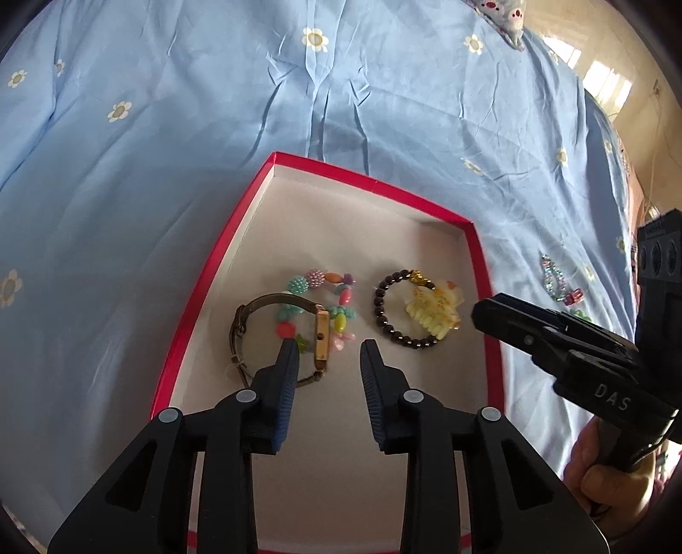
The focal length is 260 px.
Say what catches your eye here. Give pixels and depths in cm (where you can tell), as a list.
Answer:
- watch (320, 339): 13.8 cm
- red box (212, 273): 14.9 cm
- yellow hair clip (432, 307): 17.0 cm
- dark bead bracelet (379, 305)
- colorful bead bracelet (336, 284)

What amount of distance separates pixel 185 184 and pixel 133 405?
0.19 metres

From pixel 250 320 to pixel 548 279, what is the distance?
36.5 cm

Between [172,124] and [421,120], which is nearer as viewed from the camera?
[172,124]

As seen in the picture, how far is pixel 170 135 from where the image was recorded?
0.837 ft

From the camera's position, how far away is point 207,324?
5.86 inches

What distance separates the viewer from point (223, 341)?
14.7 cm

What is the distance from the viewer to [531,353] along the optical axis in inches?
3.91

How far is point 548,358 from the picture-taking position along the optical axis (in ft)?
0.28

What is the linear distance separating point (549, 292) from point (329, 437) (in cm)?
32.3

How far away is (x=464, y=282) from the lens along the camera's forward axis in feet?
0.73

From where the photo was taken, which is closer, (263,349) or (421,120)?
(263,349)

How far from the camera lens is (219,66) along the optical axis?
269 millimetres

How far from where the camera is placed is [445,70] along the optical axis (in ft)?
1.08

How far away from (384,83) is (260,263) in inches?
14.66

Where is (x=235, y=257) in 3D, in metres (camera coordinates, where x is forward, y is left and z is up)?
(0.178, 0.067, 0.016)

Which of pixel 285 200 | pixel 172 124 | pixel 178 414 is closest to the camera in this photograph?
pixel 178 414

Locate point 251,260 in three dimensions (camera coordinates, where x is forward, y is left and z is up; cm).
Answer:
(18.1, 5.5, 1.4)
